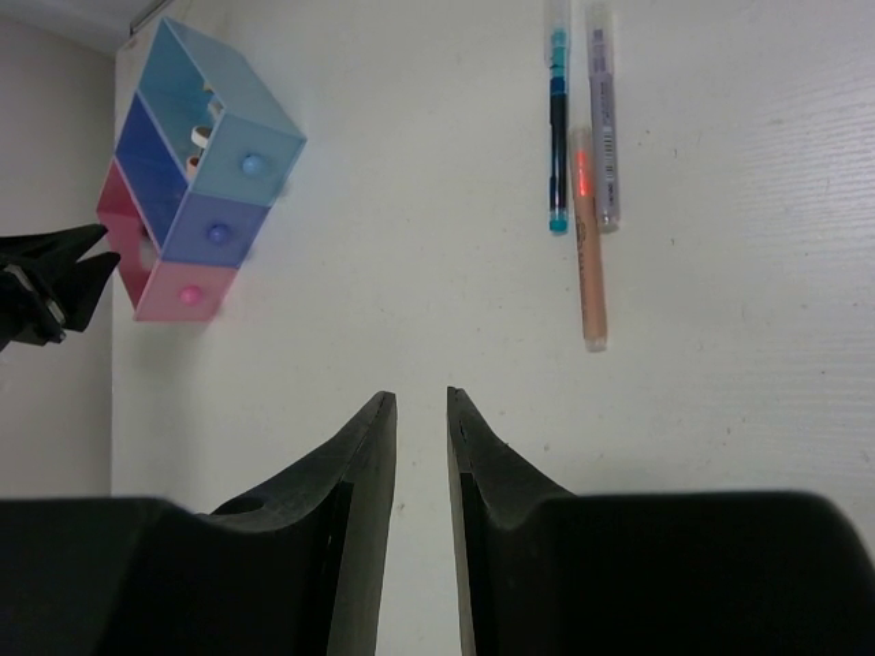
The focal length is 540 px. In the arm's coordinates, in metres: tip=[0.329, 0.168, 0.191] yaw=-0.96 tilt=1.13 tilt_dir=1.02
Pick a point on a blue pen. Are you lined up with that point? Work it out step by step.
Blue pen: at (557, 219)
Where the gripper would land if it went straight down: (640, 392)
Gap right in the image ~ -0.037 m
Gap up in the image ~ 0.095 m
Image right, in the arm's axes = (cos(yaw), sin(yaw)) = (cos(-0.96), sin(-0.96)) = (0.574, -0.819)
Image up, in the arm's axes = (-sin(yaw), cos(yaw)) = (0.819, 0.574)
Move = gap right * image right + gap up * image up = -0.037 * (0.574, -0.819) + 0.095 * (0.819, 0.574) = (0.057, 0.085) m
Target = tip + move = (0.329, 0.168) + (0.057, 0.085) = (0.386, 0.253) m
Length of the move = sqrt(0.057**2 + 0.085**2) = 0.102 m
Lined up (within 0.02 m)? 0.102 >= 0.02, so no
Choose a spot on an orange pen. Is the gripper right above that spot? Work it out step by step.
Orange pen: at (594, 308)
Where the gripper would land if it went straight down: (640, 392)
Gap right in the image ~ -0.019 m
Gap up in the image ~ 0.044 m
Image right, in the arm's axes = (cos(yaw), sin(yaw)) = (cos(-0.96), sin(-0.96)) = (0.574, -0.819)
Image up, in the arm's axes = (-sin(yaw), cos(yaw)) = (0.819, 0.574)
Move = gap right * image right + gap up * image up = -0.019 * (0.574, -0.819) + 0.044 * (0.819, 0.574) = (0.025, 0.041) m
Target = tip + move = (0.329, 0.168) + (0.025, 0.041) = (0.354, 0.209) m
Length of the move = sqrt(0.025**2 + 0.041**2) = 0.048 m
Lined up (within 0.02 m)? 0.048 >= 0.02, so no
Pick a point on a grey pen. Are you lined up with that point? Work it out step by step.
Grey pen: at (599, 48)
Where the gripper would land if it went straight down: (640, 392)
Gap right in the image ~ -0.007 m
Gap up in the image ~ 0.180 m
Image right, in the arm's axes = (cos(yaw), sin(yaw)) = (cos(-0.96), sin(-0.96)) = (0.574, -0.819)
Image up, in the arm's axes = (-sin(yaw), cos(yaw)) = (0.819, 0.574)
Move = gap right * image right + gap up * image up = -0.007 * (0.574, -0.819) + 0.180 * (0.819, 0.574) = (0.143, 0.109) m
Target = tip + move = (0.329, 0.168) + (0.143, 0.109) = (0.472, 0.277) m
Length of the move = sqrt(0.143**2 + 0.109**2) = 0.180 m
Lined up (within 0.02 m)? 0.180 >= 0.02, so no
